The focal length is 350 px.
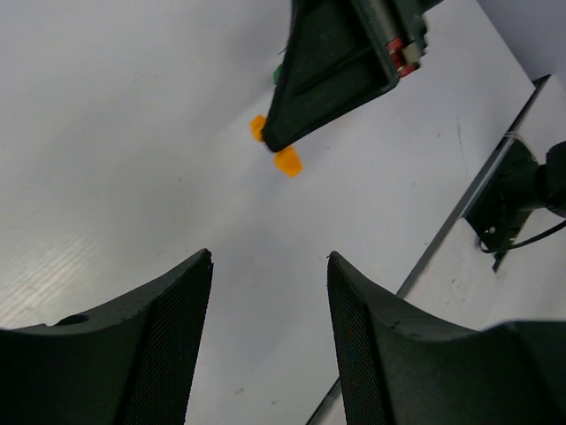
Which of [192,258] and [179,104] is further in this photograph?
[179,104]

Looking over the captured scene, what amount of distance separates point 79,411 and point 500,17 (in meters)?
0.81

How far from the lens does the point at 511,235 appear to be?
53.2 centimetres

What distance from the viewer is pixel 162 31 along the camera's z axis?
0.37 meters

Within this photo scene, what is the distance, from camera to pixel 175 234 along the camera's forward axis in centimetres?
34.6

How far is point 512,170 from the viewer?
53.8 centimetres

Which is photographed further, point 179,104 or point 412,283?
point 412,283

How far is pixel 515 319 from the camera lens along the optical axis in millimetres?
534

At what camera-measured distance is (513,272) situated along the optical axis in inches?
21.55

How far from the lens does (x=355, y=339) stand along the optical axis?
91 mm

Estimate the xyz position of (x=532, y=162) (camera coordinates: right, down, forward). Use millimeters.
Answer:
(416, -87, 567)

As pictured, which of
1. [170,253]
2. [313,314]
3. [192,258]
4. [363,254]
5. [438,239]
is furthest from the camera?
[438,239]

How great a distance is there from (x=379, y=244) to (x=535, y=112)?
16.74 inches

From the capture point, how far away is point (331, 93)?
198 mm

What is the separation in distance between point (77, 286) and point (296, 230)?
0.737 feet

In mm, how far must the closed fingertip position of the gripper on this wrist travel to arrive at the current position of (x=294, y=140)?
87

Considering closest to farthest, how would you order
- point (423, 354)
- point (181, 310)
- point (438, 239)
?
point (423, 354)
point (181, 310)
point (438, 239)

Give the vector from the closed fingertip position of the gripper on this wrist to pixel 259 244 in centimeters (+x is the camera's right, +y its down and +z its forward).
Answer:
(-1.8, 1.5, 22.9)

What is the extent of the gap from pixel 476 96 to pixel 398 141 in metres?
0.20

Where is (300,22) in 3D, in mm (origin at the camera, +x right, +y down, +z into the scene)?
(10, -101, 182)

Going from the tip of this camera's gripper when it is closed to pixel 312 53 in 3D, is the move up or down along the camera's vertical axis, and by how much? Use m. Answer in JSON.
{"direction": "up", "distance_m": 0.106}

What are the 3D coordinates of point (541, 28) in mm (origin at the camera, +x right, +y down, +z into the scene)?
(456, -326, 601)

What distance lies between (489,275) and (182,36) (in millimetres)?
524

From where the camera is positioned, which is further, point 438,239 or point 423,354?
point 438,239

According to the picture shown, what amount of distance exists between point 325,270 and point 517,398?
37.6cm

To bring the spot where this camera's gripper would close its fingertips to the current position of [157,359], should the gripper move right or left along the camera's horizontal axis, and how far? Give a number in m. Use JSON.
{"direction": "left", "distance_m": 0.026}

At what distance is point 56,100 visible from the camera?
1.051ft
